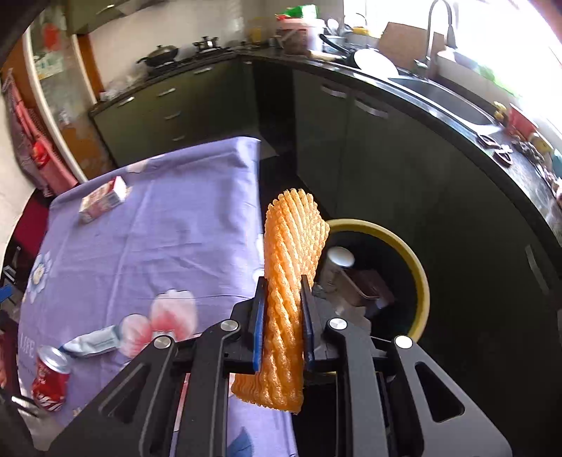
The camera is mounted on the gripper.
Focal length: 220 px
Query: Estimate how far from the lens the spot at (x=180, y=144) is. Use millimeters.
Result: 1619 mm
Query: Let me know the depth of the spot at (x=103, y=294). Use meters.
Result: 0.235 m
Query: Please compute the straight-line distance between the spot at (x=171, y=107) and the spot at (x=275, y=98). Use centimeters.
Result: 89.4 cm
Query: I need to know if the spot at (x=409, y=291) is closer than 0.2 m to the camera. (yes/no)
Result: No
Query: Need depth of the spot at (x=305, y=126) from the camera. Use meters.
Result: 0.927 m
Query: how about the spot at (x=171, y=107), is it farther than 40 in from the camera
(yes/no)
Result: Yes
